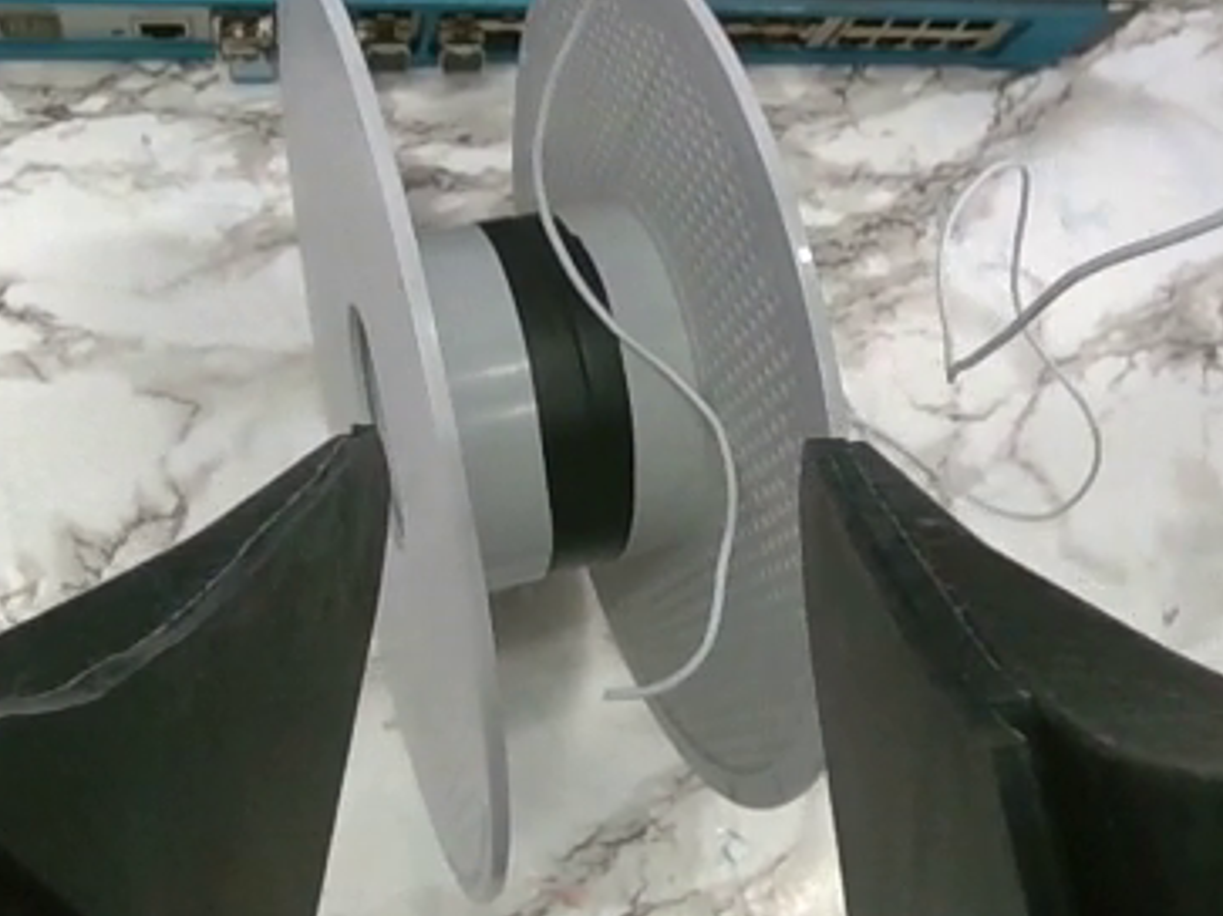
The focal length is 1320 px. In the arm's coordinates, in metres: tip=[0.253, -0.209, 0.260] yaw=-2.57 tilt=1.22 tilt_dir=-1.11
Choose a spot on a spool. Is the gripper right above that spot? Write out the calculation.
Spool: pixel (550, 452)
Spot straight below the gripper: (393, 649)
Error right in the image ≈ 0.016 m
Error up in the image ≈ 0.027 m
Image right, in the arm's axes = (cos(yaw), sin(yaw)) = (cos(-2.57), sin(-2.57)) = (-0.841, -0.541)
Image up, in the arm's axes = (-sin(yaw), cos(yaw)) = (0.541, -0.841)
Move = error right × image right + error up × image up = 0.016 × (-0.841, -0.541) + 0.027 × (0.541, -0.841) = (0.001, -0.031) m
Goal = tip + move = (0.253, -0.209) + (0.001, -0.031) = (0.254, -0.240) m
Distance to move = √(0.001² + (-0.031)²) = 0.031 m
Lined up (within 0.02 m)? 0.031 ≥ 0.02, so no
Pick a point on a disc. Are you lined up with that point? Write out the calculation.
Disc: pixel (662, 139)
Spot straight below the gripper: (393, 649)
Error right in the image ≈ 0.033 m
Error up in the image ≈ 0.086 m
Image right, in the arm's axes = (cos(yaw), sin(yaw)) = (cos(-2.57), sin(-2.57)) = (-0.841, -0.541)
Image up, in the arm's axes = (-sin(yaw), cos(yaw)) = (0.541, -0.841)
Move = error right × image right + error up × image up = 0.033 × (-0.841, -0.541) + 0.086 × (0.541, -0.841) = (0.019, -0.090) m
Goal = tip + move = (0.253, -0.209) + (0.019, -0.090) = (0.272, -0.299) m
Distance to move = √(0.019² + (-0.090)²) = 0.092 m
Lined up (within 0.02 m)? 0.092 ≥ 0.02, so no
